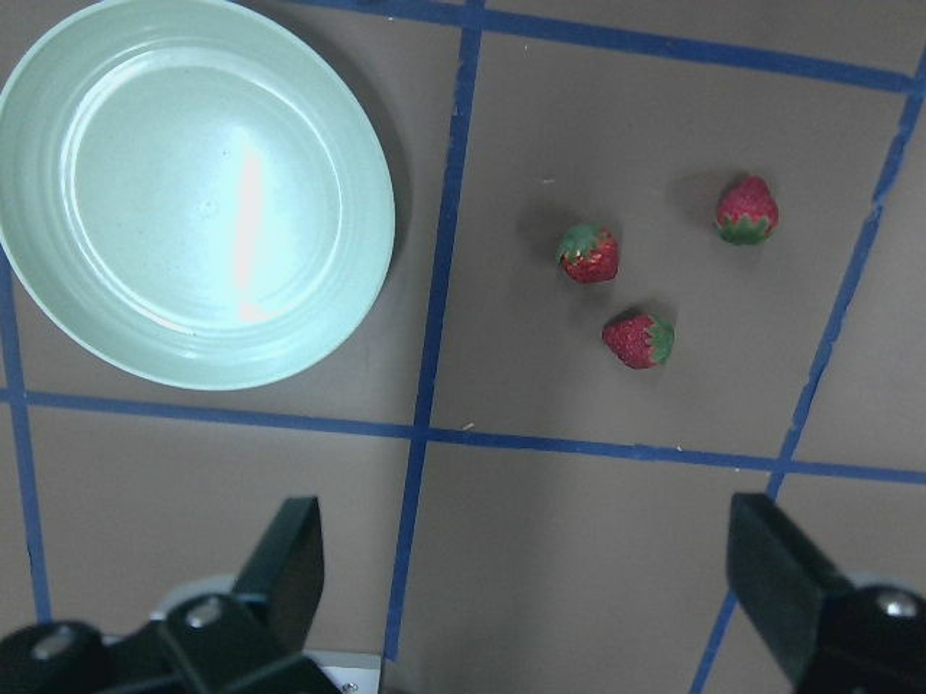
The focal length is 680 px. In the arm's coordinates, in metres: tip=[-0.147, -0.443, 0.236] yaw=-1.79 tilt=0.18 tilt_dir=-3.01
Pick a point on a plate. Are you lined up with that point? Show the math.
Plate: at (197, 213)
Going straight down, the gripper lands at: (476, 258)
Offset right in the image ~ -0.146 m
Offset up in the image ~ 0.031 m
Image right, in the arm's axes = (cos(yaw), sin(yaw)) = (cos(-1.79), sin(-1.79)) = (-0.217, -0.976)
Image up, in the arm's axes = (-sin(yaw), cos(yaw)) = (0.976, -0.217)
Move = offset right * image right + offset up * image up = -0.146 * (-0.217, -0.976) + 0.031 * (0.976, -0.217) = (0.062, 0.136) m
Goal = tip + move = (-0.147, -0.443) + (0.062, 0.136) = (-0.085, -0.307) m
Distance to move = sqrt(0.062**2 + 0.136**2) = 0.149 m
Lined up (within 0.02 m)? 0.149 >= 0.02, so no
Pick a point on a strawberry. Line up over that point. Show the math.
Strawberry: at (747, 210)
Going straight down, the gripper lands at: (476, 258)
Offset right in the image ~ 0.142 m
Offset up in the image ~ 0.026 m
Image right, in the arm's axes = (cos(yaw), sin(yaw)) = (cos(-1.79), sin(-1.79)) = (-0.217, -0.976)
Image up, in the arm's axes = (-sin(yaw), cos(yaw)) = (0.976, -0.217)
Move = offset right * image right + offset up * image up = 0.142 * (-0.217, -0.976) + 0.026 * (0.976, -0.217) = (-0.005, -0.144) m
Goal = tip + move = (-0.147, -0.443) + (-0.005, -0.144) = (-0.152, -0.587) m
Distance to move = sqrt((-0.005)**2 + (-0.144)**2) = 0.144 m
Lined up to begin with (within 0.02 m)? 0.144 >= 0.02, so no
